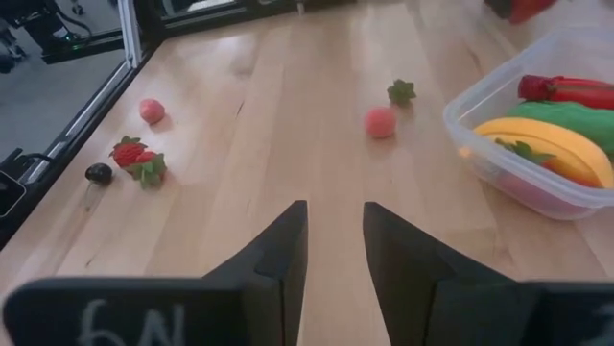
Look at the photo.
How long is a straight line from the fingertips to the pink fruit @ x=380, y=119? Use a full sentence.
Right now, the pink fruit @ x=380, y=119 is 209 millimeters from the gripper tips.
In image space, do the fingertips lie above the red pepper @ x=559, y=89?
No.
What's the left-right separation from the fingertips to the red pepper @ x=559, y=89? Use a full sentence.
Seen from the wrist camera, the red pepper @ x=559, y=89 is offset from the fingertips by 201 millimeters right.
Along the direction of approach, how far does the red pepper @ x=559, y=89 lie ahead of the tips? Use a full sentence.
The gripper's remaining advance to be level with the red pepper @ x=559, y=89 is 167 millimeters.
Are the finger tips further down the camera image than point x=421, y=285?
No.
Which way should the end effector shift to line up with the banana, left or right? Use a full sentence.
Horizontally, the banana is offset from the gripper to the right.
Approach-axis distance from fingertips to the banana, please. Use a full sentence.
Moving straight along its axis, the tool tip reaches the level of the banana after 101 millimeters.
